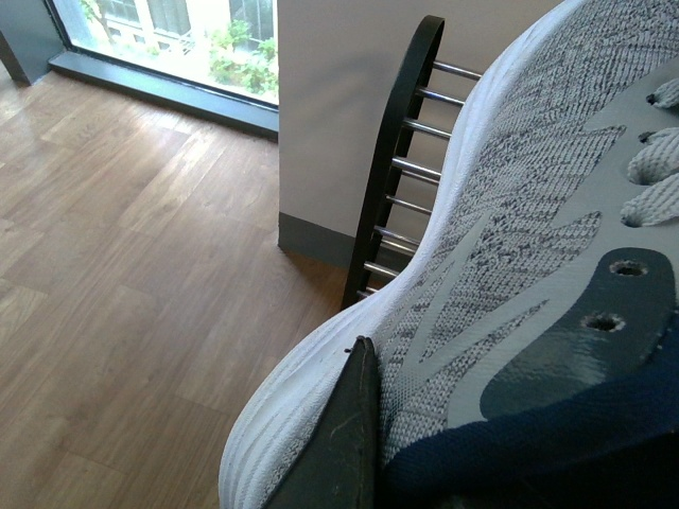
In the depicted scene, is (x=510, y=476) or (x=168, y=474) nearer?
(x=510, y=476)

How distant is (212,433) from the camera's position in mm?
669

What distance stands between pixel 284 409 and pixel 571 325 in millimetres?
75

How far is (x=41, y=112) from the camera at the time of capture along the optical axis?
1.095 m

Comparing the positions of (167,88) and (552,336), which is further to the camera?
(167,88)

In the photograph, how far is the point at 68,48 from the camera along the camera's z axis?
1.188 meters

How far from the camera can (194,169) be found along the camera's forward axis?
1.021 m

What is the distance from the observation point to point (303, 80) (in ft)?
1.849

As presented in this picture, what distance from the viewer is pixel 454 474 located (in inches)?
2.55

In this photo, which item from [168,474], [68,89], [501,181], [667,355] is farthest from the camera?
[68,89]

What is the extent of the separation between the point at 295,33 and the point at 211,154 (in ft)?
1.973

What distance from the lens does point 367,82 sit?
0.530 m

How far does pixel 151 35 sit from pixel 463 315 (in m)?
1.313

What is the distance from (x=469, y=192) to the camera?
11.4 centimetres

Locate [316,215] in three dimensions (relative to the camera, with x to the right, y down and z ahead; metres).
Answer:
(-0.040, -0.080, 0.763)

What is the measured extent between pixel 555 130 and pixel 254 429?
0.371 feet

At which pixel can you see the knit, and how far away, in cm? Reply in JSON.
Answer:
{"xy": [509, 212], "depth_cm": 9.3}

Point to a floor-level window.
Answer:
[171,32]

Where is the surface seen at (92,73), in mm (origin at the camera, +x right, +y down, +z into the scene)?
(-673, -510, 1145)
